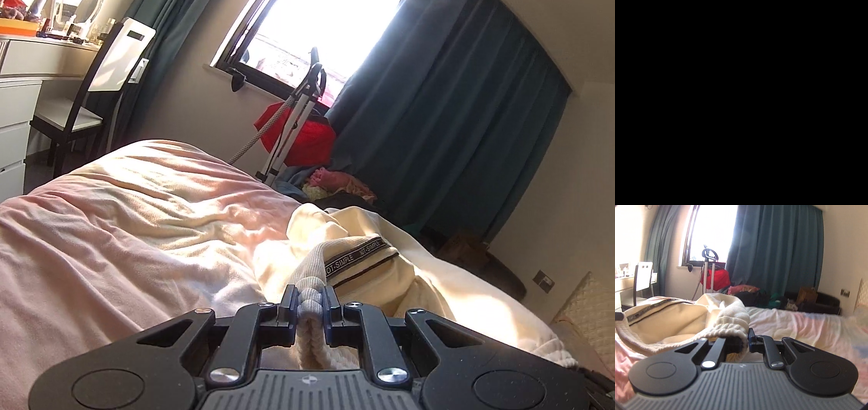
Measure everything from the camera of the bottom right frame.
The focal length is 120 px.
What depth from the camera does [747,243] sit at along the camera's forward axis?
1.54 meters

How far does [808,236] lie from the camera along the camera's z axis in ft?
5.12

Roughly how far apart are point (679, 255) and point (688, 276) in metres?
0.42

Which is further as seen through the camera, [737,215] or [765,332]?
[737,215]

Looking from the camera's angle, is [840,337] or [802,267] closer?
[840,337]

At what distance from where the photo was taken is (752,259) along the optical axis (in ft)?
5.25

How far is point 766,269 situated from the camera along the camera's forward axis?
1.66 meters

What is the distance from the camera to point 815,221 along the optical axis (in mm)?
1459

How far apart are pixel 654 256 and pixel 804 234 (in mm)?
2526

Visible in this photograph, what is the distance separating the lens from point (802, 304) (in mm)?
1164

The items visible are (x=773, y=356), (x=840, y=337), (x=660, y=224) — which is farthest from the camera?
(x=660, y=224)

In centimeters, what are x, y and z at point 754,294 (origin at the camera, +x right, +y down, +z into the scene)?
(10.5, -9.4, 123.8)

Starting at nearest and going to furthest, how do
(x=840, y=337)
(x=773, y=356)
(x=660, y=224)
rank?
1. (x=773, y=356)
2. (x=840, y=337)
3. (x=660, y=224)

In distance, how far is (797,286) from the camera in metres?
1.78

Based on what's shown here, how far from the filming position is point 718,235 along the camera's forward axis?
5.463ft

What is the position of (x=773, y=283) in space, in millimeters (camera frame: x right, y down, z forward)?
(441, -303, 1726)

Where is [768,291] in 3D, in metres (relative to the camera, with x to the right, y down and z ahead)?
(0.363, -0.186, 1.765)

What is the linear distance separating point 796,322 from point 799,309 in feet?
2.15

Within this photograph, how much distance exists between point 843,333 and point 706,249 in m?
1.35

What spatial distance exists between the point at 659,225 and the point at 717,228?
1.09 m

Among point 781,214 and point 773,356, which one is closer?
point 773,356

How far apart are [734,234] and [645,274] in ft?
4.43

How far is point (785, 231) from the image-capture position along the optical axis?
1522mm
